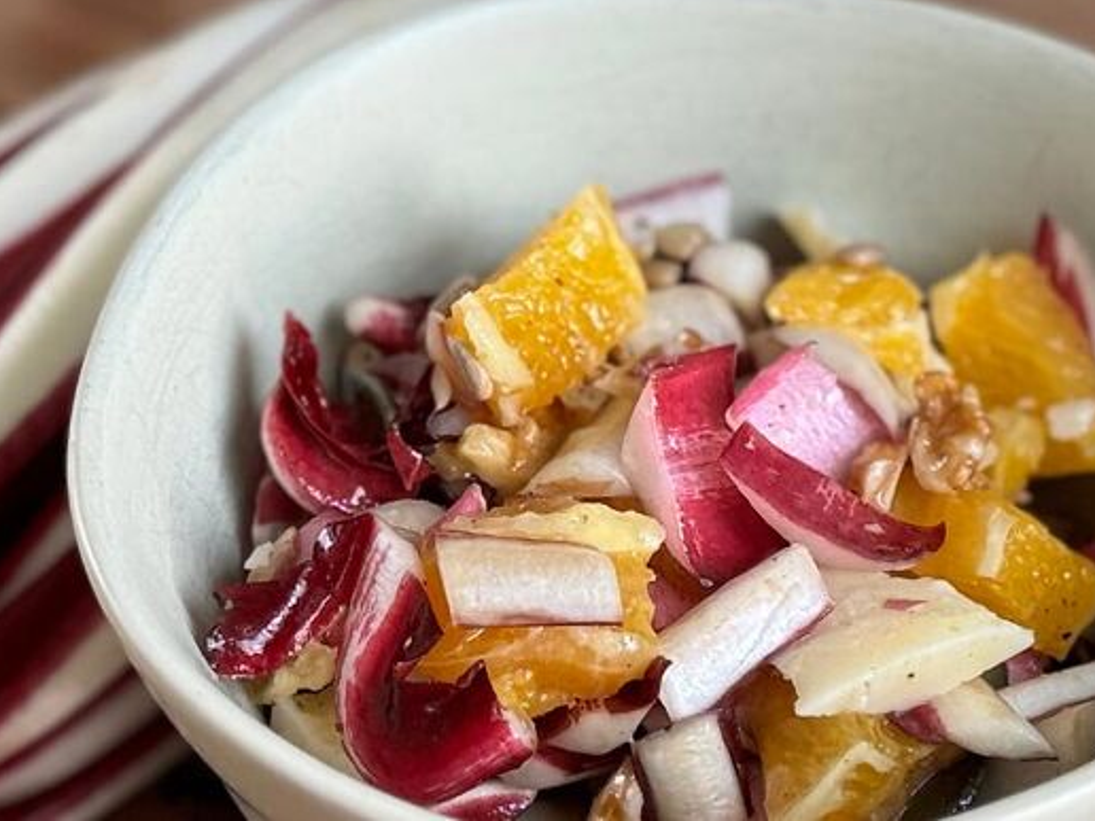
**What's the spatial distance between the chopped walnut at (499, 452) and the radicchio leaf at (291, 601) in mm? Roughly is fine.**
28

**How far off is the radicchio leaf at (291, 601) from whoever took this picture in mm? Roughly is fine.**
337

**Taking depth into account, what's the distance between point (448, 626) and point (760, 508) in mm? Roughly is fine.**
35

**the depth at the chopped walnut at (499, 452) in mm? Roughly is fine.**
350

